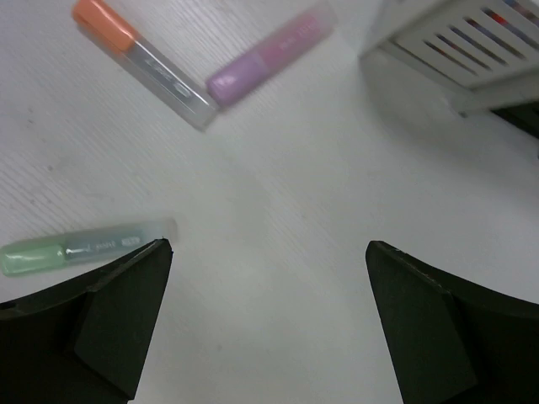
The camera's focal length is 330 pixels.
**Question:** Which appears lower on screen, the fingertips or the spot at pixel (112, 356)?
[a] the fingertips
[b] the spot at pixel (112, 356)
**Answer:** [b] the spot at pixel (112, 356)

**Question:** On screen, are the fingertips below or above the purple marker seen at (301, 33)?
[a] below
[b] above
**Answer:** [a] below

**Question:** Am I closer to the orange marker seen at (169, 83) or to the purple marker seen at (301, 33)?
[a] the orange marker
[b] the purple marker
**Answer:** [a] the orange marker

